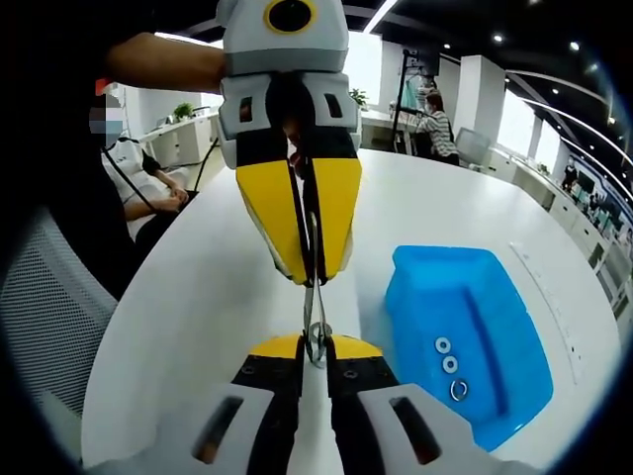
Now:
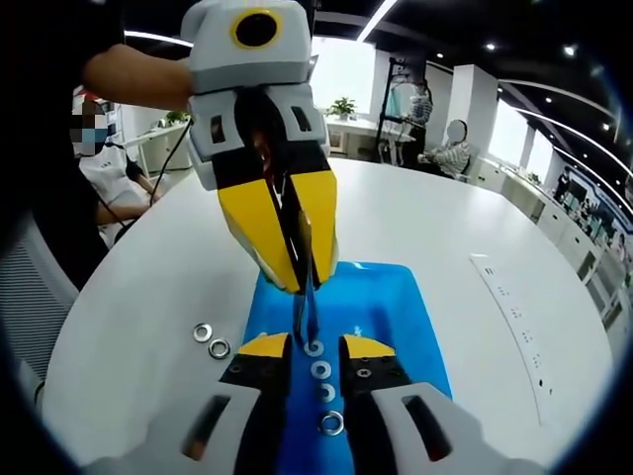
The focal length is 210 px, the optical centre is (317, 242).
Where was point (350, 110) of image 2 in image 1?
[361, 101]
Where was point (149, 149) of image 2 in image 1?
[158, 146]
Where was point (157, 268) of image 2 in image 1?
[230, 265]
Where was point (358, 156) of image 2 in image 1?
[372, 147]
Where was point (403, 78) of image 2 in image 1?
[417, 70]
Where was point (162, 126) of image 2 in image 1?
[170, 122]
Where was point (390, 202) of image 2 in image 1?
[437, 194]
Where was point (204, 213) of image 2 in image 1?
hidden
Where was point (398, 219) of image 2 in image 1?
[449, 209]
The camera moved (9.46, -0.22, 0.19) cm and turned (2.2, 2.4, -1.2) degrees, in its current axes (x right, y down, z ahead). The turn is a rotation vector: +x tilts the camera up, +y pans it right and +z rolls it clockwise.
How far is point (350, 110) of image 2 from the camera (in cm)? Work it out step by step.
In image 1: (361, 101)
Lens distortion: too large to triangulate
Estimated depth ~ 256.9 cm
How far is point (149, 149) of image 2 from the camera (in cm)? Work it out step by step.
In image 1: (158, 146)
Lens distortion: too large to triangulate
Estimated depth ~ 237.7 cm
